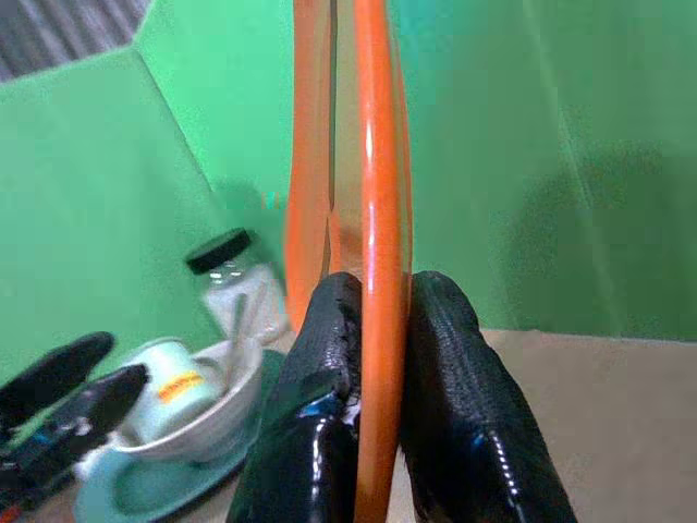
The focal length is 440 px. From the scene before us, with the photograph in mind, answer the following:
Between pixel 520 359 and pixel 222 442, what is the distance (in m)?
0.268

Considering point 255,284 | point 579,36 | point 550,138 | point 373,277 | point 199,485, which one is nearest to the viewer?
point 373,277

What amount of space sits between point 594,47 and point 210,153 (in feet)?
1.728

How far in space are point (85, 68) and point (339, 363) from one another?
73.8 cm

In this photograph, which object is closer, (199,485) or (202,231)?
(199,485)

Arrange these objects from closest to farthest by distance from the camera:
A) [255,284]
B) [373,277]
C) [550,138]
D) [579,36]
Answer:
[373,277]
[579,36]
[550,138]
[255,284]

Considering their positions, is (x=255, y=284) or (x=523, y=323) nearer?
(x=523, y=323)

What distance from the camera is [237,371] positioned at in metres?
0.468

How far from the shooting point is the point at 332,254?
0.519 feet

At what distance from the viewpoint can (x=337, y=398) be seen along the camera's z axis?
5.9 centimetres

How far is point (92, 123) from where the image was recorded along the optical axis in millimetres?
635

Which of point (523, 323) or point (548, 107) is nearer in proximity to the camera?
point (548, 107)

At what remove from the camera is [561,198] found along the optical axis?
0.300 meters

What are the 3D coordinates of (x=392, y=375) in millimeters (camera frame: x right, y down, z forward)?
(6, 16, 60)

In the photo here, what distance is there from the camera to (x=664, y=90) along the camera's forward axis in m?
0.231

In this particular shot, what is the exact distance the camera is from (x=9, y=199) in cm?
58.7

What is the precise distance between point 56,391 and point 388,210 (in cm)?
34.2

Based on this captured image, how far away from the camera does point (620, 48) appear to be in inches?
9.26

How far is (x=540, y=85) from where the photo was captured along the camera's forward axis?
10.72 inches

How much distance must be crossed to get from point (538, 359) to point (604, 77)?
211 mm

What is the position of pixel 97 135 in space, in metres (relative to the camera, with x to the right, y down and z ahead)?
(-0.365, -0.179, 0.637)

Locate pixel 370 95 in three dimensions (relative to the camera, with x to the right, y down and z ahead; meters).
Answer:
(0.003, -0.023, 0.062)
